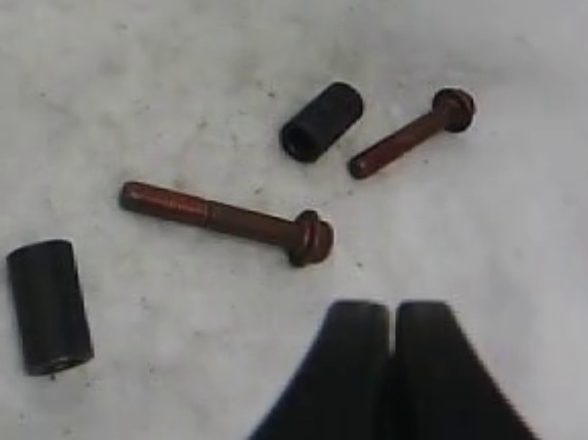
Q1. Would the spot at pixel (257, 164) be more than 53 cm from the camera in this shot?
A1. nope

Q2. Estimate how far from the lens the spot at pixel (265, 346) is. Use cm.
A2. Somewhere near 34.4 cm.

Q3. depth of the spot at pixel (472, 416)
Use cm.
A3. 9.0 cm, roughly.

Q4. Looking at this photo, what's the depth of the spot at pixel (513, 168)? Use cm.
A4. 45.8 cm.

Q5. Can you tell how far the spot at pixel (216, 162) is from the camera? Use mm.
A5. 357 mm.

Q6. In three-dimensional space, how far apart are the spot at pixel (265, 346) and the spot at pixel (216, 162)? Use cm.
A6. Estimated: 6.6 cm.

